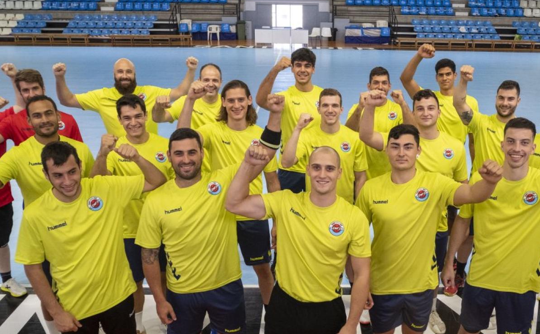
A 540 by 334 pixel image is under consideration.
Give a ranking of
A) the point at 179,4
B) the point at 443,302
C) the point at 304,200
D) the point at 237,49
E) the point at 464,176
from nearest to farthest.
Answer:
1. the point at 304,200
2. the point at 464,176
3. the point at 443,302
4. the point at 237,49
5. the point at 179,4

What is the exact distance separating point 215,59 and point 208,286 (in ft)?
60.4

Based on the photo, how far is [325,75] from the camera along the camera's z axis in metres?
16.2

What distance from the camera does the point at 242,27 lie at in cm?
3024

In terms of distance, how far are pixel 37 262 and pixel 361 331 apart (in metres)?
2.82

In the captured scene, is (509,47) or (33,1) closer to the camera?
(509,47)

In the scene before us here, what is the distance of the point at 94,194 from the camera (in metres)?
3.37

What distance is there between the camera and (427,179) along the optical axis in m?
3.26

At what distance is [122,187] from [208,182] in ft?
2.01

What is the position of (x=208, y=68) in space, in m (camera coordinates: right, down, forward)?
(-0.60, -1.00, 4.93)

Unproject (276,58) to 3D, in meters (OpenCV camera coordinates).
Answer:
(0.36, -4.74, 20.91)

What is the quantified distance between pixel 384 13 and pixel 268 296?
2863 centimetres

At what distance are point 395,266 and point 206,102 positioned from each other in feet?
9.62

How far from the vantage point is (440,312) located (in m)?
4.64

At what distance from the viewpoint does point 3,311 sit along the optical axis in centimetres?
499

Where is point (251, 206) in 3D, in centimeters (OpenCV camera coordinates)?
(-11, 26, 317)

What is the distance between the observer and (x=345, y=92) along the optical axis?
13.1 meters

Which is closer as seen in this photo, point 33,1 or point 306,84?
point 306,84

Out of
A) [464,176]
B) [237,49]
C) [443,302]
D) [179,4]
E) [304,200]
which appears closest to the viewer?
[304,200]

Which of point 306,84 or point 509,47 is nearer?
point 306,84

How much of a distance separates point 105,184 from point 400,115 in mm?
3029

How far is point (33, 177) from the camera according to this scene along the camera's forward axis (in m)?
4.01

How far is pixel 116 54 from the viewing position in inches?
930
